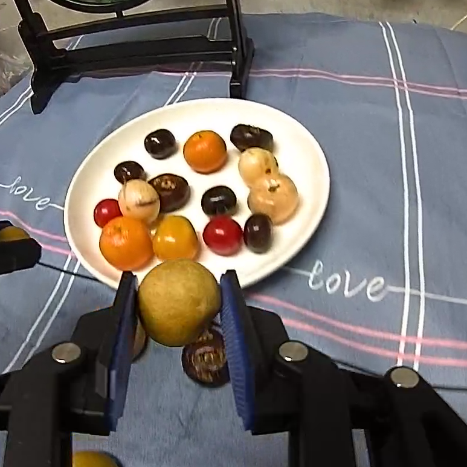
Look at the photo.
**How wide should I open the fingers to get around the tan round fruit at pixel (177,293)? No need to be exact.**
25mm

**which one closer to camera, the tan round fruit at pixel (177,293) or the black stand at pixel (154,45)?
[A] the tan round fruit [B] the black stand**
A

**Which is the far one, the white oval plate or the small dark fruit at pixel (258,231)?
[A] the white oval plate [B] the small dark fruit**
A

